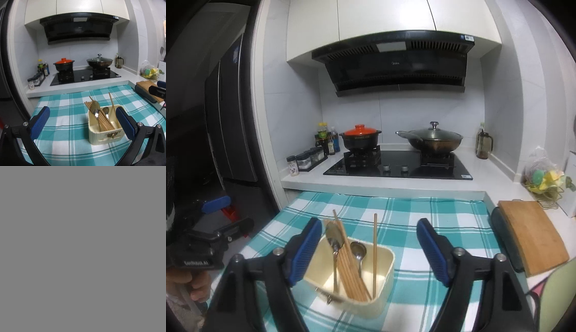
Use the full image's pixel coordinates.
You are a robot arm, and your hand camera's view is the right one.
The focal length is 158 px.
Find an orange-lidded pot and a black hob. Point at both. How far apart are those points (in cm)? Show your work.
Orange-lidded pot: at (360, 139), depth ≈ 83.9 cm
Black hob: at (397, 166), depth ≈ 81.9 cm
Offset in the image plane ≈ 24.4 cm
Depth offset = 83.9 - 81.9 = 2.0 cm
Total distance = √(offset in the image plane² + depth offset²) = √(24.4² + 2.0²) = 24.5 cm
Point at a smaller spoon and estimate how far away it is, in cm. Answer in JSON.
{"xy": [358, 249], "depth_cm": 29.6}
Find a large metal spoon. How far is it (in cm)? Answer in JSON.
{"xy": [334, 236], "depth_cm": 29.9}
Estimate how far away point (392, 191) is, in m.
0.636
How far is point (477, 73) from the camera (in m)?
0.725
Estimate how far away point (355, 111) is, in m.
1.111
